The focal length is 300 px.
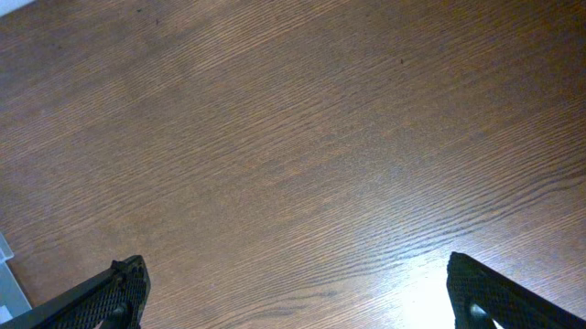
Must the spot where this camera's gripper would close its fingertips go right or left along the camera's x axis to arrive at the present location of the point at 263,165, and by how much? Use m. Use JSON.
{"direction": "left", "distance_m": 0.028}

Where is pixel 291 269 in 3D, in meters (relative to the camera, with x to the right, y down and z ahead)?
(0.001, 0.112, 0.312)

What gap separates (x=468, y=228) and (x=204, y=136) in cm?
29.2

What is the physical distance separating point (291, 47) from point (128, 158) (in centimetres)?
21.1

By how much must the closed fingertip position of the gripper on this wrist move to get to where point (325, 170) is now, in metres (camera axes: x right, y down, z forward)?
(0.037, -0.027, 0.217)

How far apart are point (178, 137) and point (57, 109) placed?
5.45 inches

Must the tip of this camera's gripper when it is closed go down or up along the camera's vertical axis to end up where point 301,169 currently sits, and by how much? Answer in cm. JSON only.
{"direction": "up", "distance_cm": 2.8}

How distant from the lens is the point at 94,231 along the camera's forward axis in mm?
319

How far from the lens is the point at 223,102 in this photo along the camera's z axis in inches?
12.40

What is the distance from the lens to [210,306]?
1.035 ft

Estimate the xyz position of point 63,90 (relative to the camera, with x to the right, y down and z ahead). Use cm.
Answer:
(-24.7, -8.0, 32.1)

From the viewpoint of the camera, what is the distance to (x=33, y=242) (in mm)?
321

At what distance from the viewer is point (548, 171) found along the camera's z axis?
11.96 inches

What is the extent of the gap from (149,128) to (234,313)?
0.717 feet

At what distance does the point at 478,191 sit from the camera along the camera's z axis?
0.31 meters

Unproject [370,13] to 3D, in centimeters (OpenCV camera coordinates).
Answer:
(8.4, -15.8, 31.0)

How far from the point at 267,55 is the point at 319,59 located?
2.14 inches

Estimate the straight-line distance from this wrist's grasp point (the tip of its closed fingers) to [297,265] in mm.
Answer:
230

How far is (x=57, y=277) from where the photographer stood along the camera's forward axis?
32.1 cm

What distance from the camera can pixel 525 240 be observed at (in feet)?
1.00

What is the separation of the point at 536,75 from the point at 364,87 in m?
0.18

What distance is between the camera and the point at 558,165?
0.30 meters
